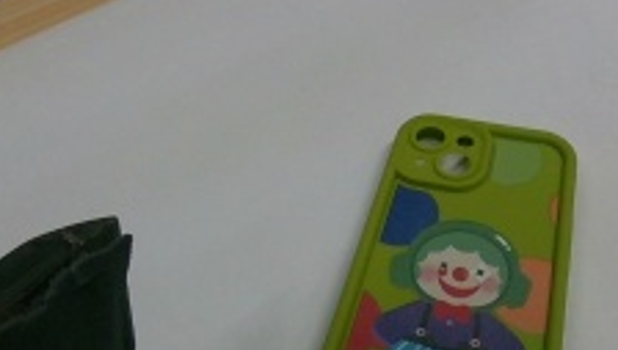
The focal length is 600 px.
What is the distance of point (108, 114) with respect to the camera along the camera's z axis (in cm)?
30.6

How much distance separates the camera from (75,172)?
28.1 cm

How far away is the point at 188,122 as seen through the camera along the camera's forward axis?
0.29 metres

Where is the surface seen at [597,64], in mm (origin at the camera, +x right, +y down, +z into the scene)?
(142, -55, 287)

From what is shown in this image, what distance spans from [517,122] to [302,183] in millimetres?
101

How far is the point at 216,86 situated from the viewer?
0.31 meters

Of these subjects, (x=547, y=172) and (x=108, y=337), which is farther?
(x=547, y=172)

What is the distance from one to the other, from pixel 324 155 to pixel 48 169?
0.12 metres

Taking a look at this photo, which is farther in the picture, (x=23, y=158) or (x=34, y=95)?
(x=34, y=95)

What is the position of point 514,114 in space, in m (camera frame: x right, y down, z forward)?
(0.095, -0.028, 0.271)

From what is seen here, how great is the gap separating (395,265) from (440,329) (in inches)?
1.15

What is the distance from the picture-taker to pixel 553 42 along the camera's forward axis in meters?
0.30

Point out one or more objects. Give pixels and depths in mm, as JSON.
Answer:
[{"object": "case", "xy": [448, 304], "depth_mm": 198}]

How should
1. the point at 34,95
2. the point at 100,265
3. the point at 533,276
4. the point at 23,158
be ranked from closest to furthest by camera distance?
the point at 100,265, the point at 533,276, the point at 23,158, the point at 34,95

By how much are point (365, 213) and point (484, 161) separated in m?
0.05

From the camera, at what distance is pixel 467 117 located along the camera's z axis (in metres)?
0.27

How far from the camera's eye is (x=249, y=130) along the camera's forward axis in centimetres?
28.5

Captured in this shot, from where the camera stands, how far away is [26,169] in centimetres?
28.5
